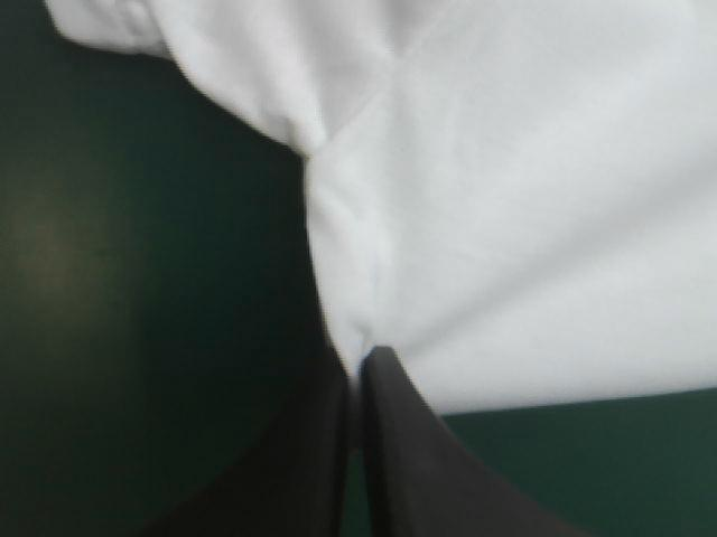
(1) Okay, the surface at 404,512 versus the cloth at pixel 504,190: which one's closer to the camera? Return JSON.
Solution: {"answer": "surface at 404,512"}
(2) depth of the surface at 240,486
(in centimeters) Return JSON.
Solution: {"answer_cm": 6.8}
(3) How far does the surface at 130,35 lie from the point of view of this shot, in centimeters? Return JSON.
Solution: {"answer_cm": 12.0}
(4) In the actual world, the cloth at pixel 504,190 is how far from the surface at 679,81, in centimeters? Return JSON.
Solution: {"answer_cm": 4.9}
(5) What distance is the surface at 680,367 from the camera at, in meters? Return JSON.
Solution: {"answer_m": 0.142}
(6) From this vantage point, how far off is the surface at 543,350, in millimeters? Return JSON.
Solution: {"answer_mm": 135}
